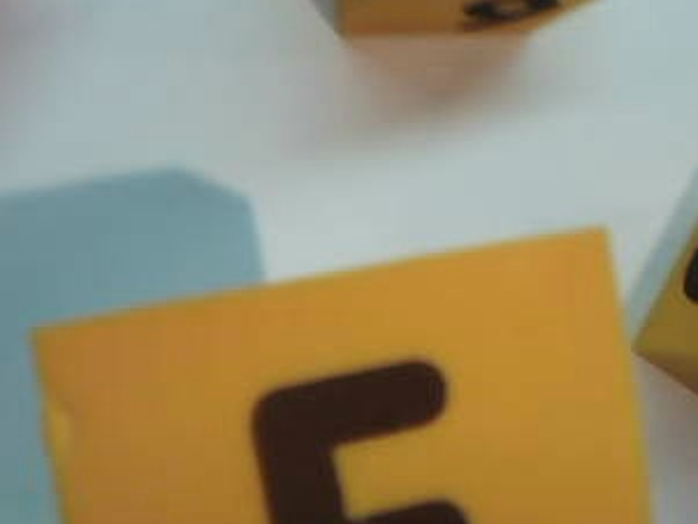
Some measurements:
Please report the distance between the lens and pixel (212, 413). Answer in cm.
8.8 cm
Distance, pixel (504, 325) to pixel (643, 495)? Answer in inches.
0.7 in
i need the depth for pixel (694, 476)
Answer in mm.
265 mm
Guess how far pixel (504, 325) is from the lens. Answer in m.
0.091 m
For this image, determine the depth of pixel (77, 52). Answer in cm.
23.3 cm
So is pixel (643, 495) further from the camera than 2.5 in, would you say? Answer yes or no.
yes
